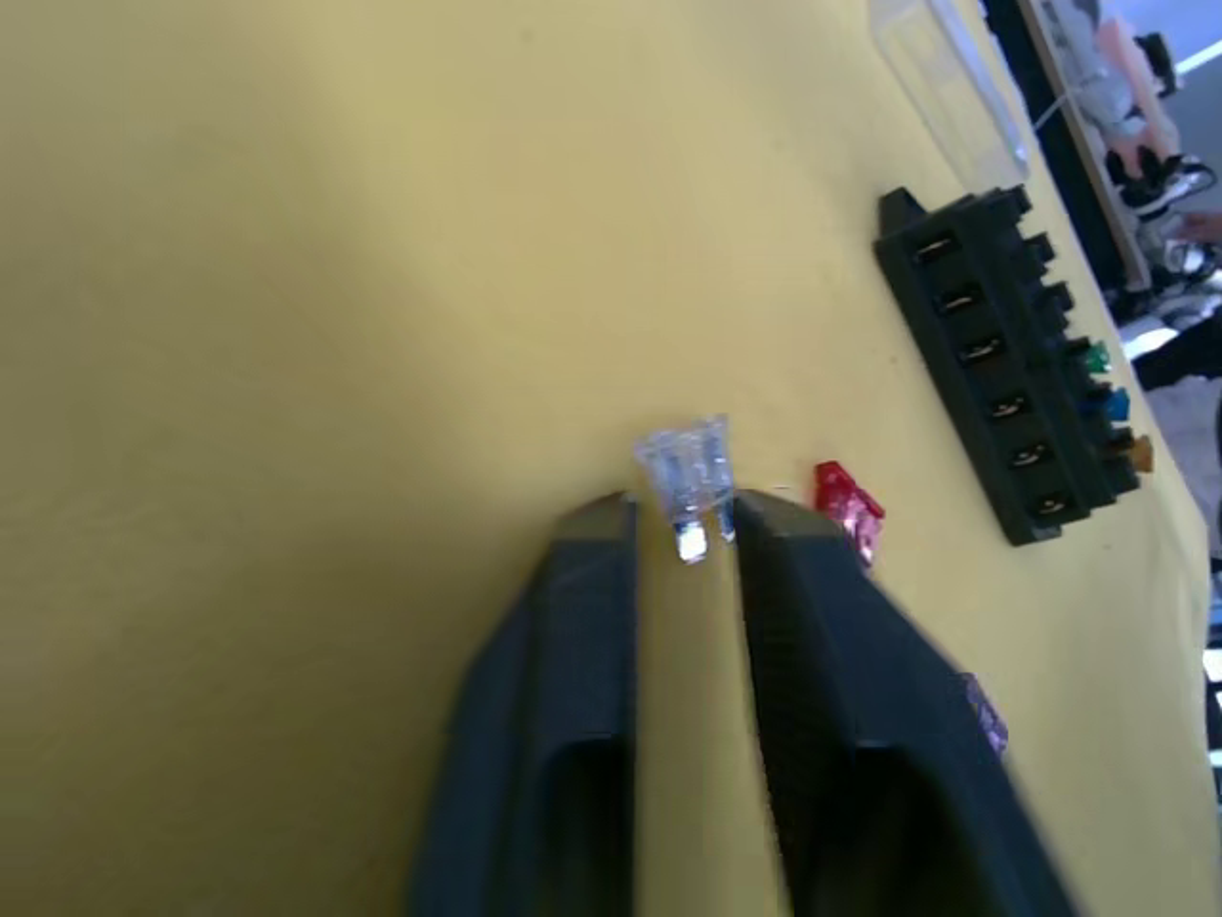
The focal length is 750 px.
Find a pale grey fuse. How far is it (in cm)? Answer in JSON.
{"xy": [686, 472], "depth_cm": 10.2}
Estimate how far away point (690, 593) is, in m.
0.101
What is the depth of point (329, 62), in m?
0.091
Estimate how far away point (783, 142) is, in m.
0.188
